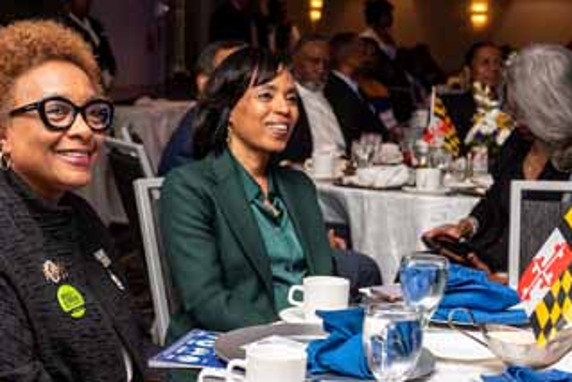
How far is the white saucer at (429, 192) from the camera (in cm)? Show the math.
Opposite edges: (401, 190), (451, 192)
Real size ≈ 20.0 cm
Size in pixels = sqrt((451 - 401)^2 + (192 - 190)^2) = 50 px
Focal length ≈ 1160 px
Distance = focal length * real size / size in pixels = 1160 * 20.0 / 50 = 464.0 cm
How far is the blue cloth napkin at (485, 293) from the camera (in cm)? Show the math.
Opposite edges: (434, 313), (527, 321)
Real size ≈ 18.3 cm
Size in pixels = sqrt((527 - 434)^2 + (321 - 313)^2) = 93 px
Distance = focal length * real size / size in pixels = 1160 * 18.3 / 93 = 228.3 cm
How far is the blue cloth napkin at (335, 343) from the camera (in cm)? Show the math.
Opposite edges: (356, 306), (356, 379)
Real size ≈ 11.7 cm
Size in pixels = 379 - 306 = 73 px
Distance = focal length * real size / size in pixels = 1160 * 11.7 / 73 = 185.9 cm
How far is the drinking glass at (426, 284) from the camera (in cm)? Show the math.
Opposite edges: (426, 252), (426, 327)
Real size ≈ 12.2 cm
Size in pixels = 327 - 252 = 75 px
Distance = focal length * real size / size in pixels = 1160 * 12.2 / 75 = 188.7 cm
